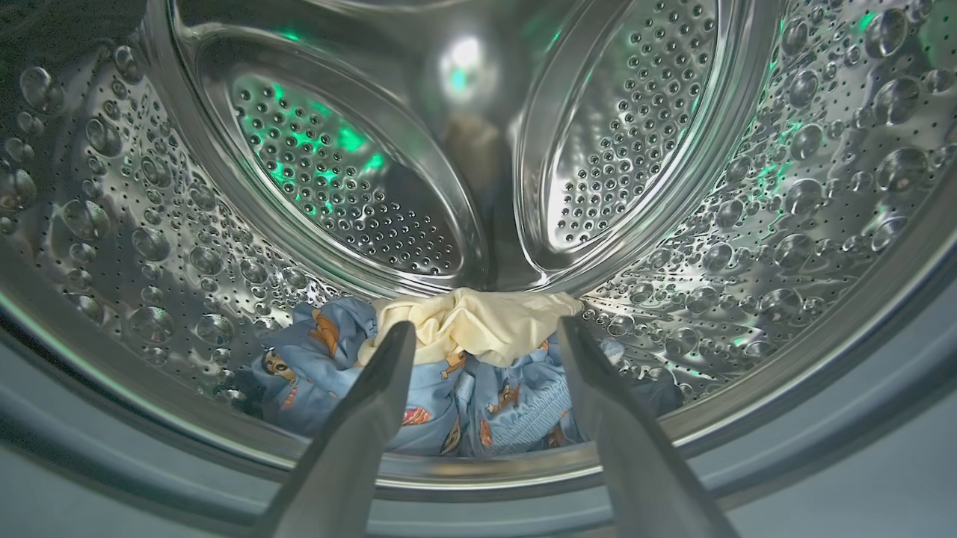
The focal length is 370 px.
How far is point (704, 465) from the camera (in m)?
0.15
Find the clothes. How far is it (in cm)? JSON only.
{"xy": [448, 406], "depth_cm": 22.4}
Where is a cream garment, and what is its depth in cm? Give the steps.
Location: (478, 324)
Endpoints: (470, 354), (471, 289)
Size in the image = sqrt((471 - 470)^2 + (354 - 289)^2) = 65 px
Real size: about 4.2 cm
Depth = focal length * real size / size in the image = 370 * 4.2 / 65 = 23.9 cm
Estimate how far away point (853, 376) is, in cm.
12.5
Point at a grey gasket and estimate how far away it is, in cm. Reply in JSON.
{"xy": [822, 456], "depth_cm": 12.0}
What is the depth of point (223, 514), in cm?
12.6
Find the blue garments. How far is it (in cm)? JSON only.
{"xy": [314, 374], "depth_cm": 21.2}
